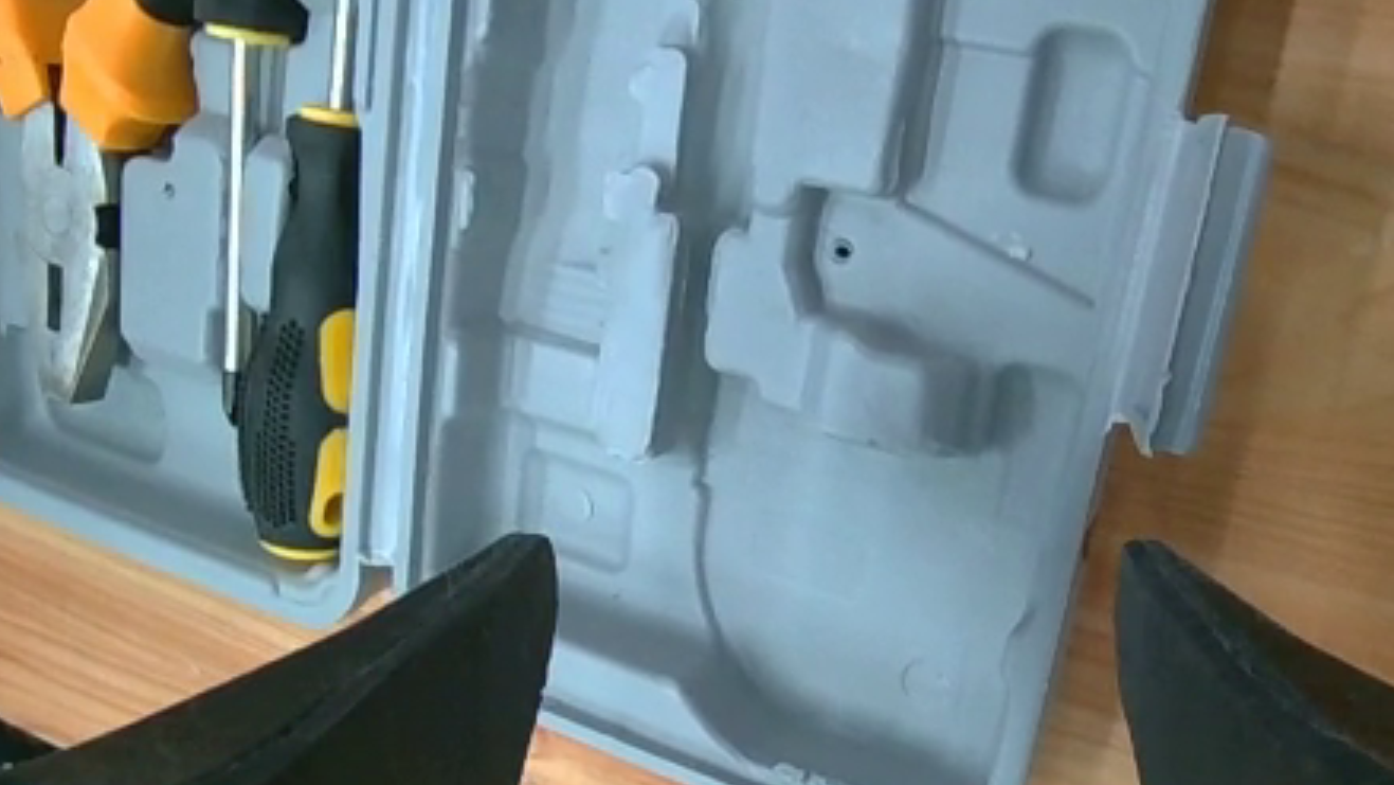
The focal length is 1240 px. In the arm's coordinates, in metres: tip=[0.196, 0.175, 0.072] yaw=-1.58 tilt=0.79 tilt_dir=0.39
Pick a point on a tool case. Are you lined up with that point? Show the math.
Tool case: pixel (804, 204)
Where the gripper would land if lowered vertically: (966, 485)
Offset right in the picture ≈ -0.023 m
Offset up in the picture ≈ 0.045 m
Picture right, in the arm's axes = (cos(yaw), sin(yaw)) = (cos(-1.58), sin(-1.58)) = (-0.009, -1.000)
Picture up, in the arm's axes = (-sin(yaw), cos(yaw)) = (1.000, -0.009)
Move = offset right · picture right + offset up · picture up = -0.023 · (-0.009, -1.000) + 0.045 · (1.000, -0.009) = (0.045, 0.023) m
Target = tip + move = (0.196, 0.175) + (0.045, 0.023) = (0.241, 0.198) m
Length of the move = √(0.045² + 0.023²) = 0.051 m
Lined up (within 0.02 m)? 0.051 ≥ 0.02, so no
